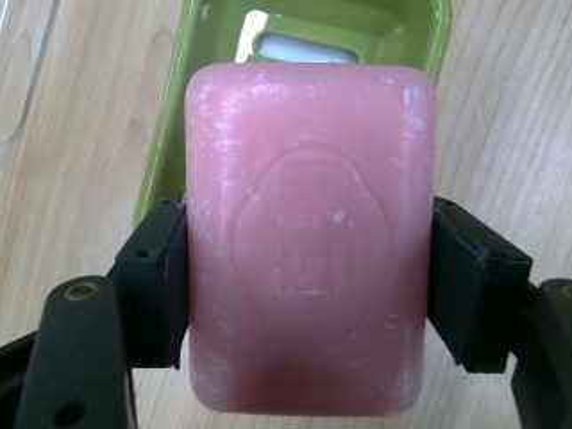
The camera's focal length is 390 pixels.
nearer of the dish at (208, 54) and pixel (299, 336)	Pixel (299, 336)
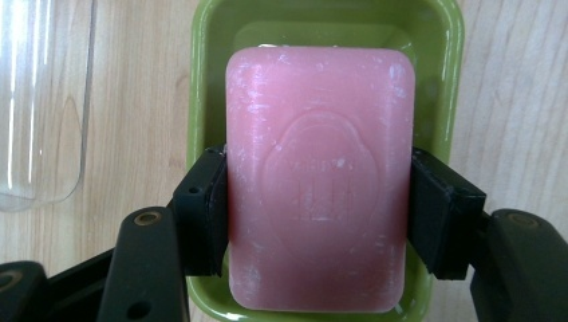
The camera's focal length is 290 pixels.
nearer of the pink soap bar at (319, 181) and the green soap dish at (208, 81)	The pink soap bar
